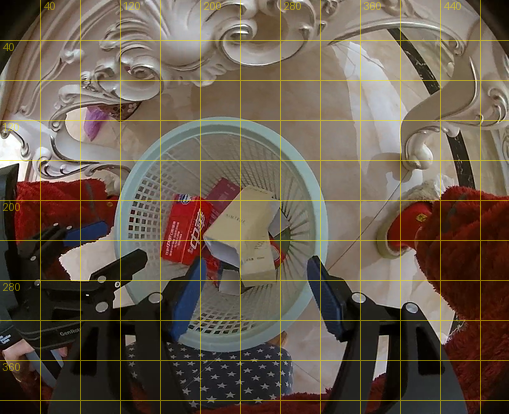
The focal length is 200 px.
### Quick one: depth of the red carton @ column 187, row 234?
25.4 centimetres

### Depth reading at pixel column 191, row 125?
20.0 centimetres

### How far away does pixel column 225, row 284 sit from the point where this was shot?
27.1 centimetres

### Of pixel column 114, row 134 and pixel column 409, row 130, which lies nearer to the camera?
Pixel column 409, row 130

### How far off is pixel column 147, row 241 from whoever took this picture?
24.5 centimetres

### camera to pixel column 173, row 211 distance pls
26.7 centimetres

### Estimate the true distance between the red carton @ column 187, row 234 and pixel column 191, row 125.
14.3 centimetres

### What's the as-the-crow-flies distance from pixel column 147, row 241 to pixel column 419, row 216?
43.3 centimetres

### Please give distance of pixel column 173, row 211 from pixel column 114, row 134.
59.4 centimetres

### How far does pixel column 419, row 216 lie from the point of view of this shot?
24.5 centimetres

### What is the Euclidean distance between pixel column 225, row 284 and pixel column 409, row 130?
42.2 centimetres

